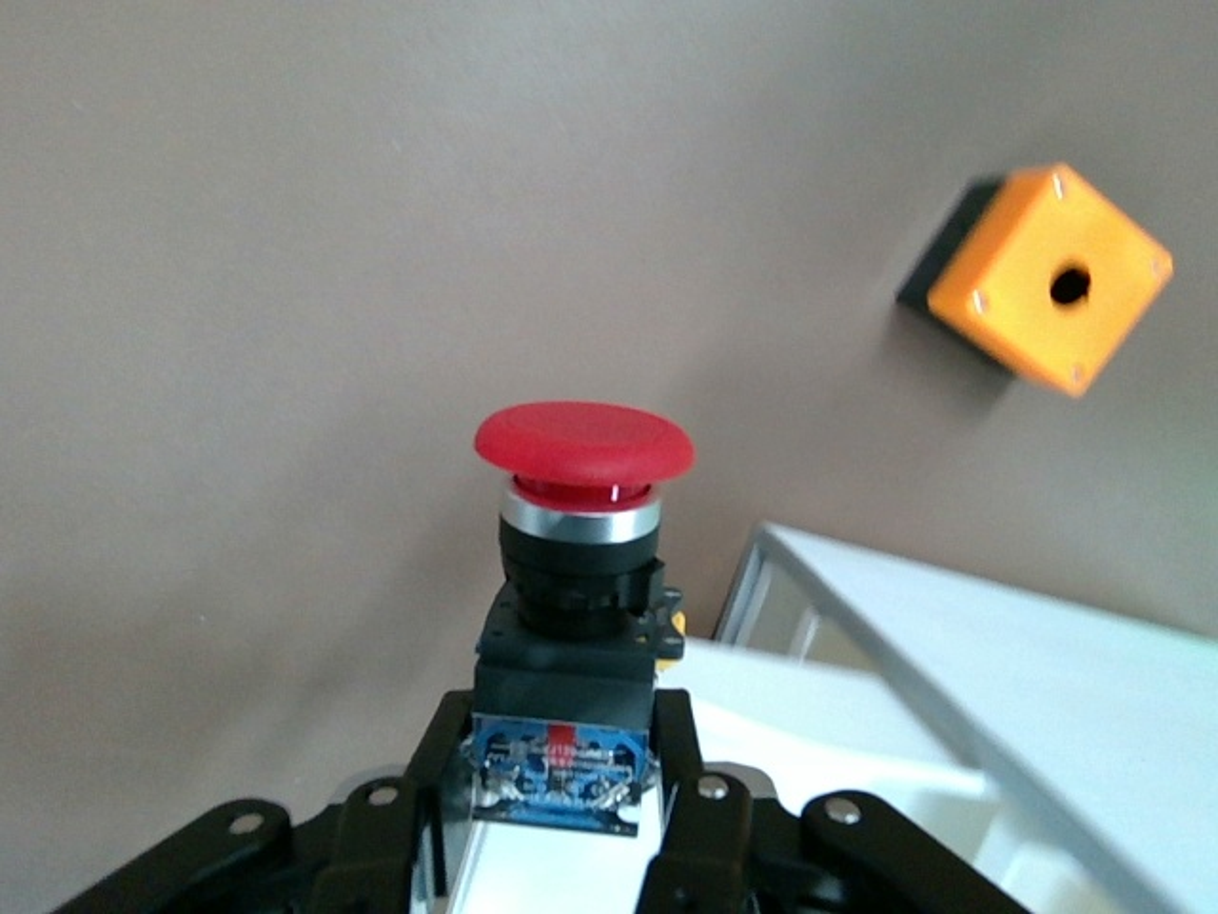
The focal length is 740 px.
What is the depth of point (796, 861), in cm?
10.5
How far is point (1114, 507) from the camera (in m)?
0.441
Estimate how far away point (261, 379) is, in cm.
35.2
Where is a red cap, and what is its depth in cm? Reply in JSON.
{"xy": [579, 442], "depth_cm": 12.7}
